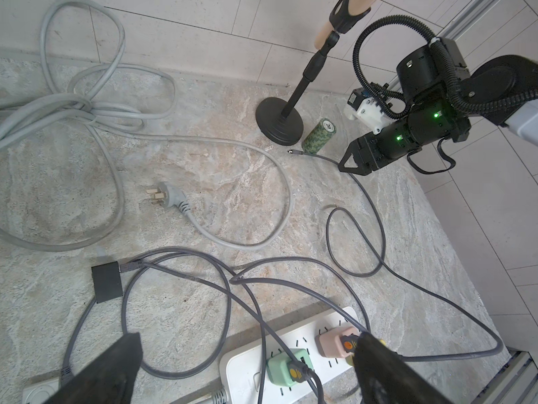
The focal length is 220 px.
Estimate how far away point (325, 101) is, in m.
0.598
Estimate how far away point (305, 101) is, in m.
0.565
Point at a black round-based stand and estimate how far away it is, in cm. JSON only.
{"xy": [282, 129], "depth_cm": 47.0}
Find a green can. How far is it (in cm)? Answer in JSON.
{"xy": [320, 135], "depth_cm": 45.3}
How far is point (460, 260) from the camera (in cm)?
61.4
